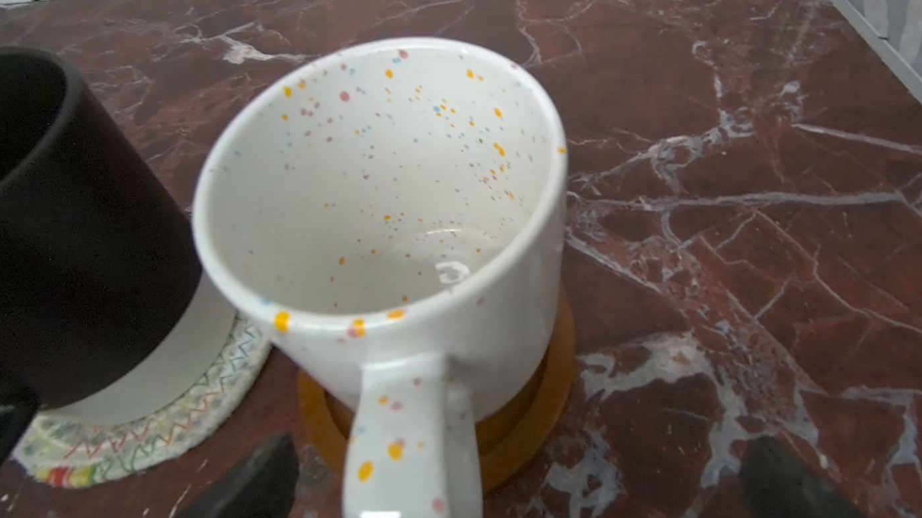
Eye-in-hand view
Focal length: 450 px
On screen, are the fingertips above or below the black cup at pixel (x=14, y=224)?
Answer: below
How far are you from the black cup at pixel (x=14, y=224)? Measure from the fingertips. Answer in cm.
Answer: about 12.5cm
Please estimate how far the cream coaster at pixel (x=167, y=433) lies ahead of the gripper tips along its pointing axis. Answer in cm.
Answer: about 5.4cm
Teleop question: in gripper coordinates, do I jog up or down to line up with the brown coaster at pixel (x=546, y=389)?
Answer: down
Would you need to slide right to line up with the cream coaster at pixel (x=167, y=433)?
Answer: no
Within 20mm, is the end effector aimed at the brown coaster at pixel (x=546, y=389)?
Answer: no
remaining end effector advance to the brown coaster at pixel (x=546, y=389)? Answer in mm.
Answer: about 56mm
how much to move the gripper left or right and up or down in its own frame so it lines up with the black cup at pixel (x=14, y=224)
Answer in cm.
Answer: left by 11.6cm; up by 3.5cm
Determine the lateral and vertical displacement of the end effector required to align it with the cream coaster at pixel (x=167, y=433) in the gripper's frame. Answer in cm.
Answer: left by 12.8cm; down by 6.2cm
